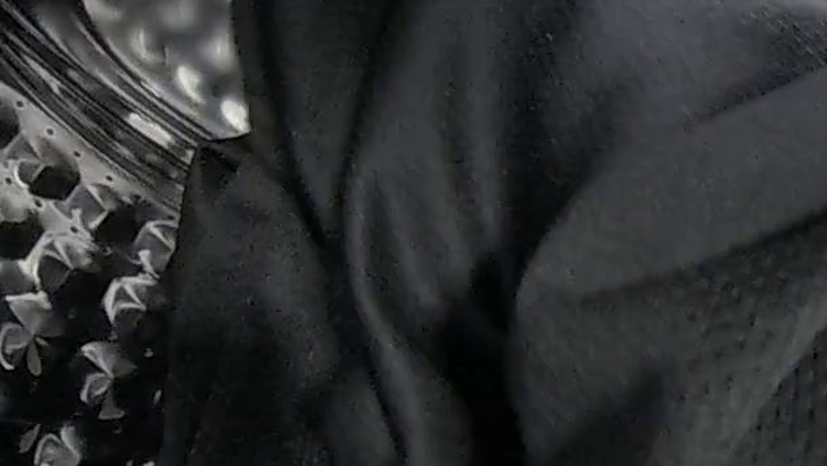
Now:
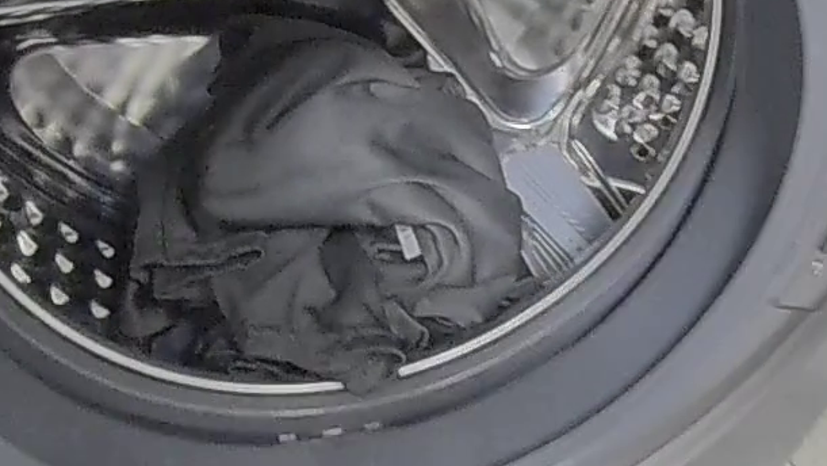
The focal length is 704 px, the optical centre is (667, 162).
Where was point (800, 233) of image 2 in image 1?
out of view
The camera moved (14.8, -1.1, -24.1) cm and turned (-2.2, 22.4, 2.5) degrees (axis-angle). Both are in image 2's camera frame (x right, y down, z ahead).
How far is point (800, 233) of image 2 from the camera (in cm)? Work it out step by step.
Same point in image 1: out of view, so can't triangulate
Depth ≈ 28.5 cm
